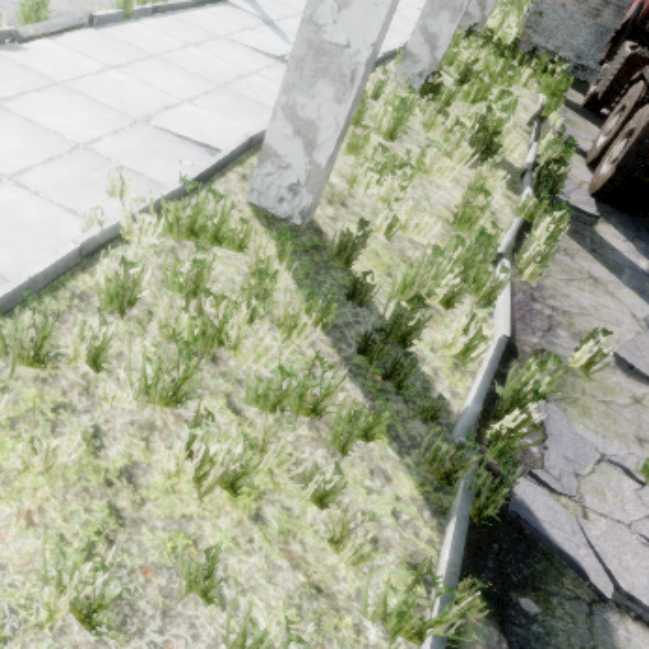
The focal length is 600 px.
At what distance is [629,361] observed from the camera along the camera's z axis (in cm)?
557

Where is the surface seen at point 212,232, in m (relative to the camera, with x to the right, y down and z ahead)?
(-0.92, -0.71, 4.73)

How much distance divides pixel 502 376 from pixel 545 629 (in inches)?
81.1

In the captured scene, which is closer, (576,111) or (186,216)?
(186,216)

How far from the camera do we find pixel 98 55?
7.23 metres

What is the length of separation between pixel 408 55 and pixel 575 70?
8.34 metres

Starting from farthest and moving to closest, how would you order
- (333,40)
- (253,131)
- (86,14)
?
(86,14)
(253,131)
(333,40)

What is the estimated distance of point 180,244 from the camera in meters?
4.67

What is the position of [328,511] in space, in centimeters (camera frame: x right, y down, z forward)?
(0, 101, 318)

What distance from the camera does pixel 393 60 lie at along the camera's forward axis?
1200 centimetres

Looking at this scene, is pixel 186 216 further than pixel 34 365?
Yes

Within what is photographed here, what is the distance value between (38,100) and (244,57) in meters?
4.09

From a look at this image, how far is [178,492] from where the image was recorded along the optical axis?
2.90 metres

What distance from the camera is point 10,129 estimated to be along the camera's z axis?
5.11 metres

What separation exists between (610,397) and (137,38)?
7.24 meters

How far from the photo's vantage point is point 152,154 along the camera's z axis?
5.70 meters

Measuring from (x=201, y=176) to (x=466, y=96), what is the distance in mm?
7203

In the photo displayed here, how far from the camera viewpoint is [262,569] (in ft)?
9.04

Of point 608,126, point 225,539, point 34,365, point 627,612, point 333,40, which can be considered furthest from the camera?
point 608,126

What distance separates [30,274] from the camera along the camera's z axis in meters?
3.54

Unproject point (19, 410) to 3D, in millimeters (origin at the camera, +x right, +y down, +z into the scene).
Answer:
(-1606, 451, 2902)

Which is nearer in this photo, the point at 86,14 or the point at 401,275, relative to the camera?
the point at 401,275

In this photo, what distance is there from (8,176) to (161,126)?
2053 mm
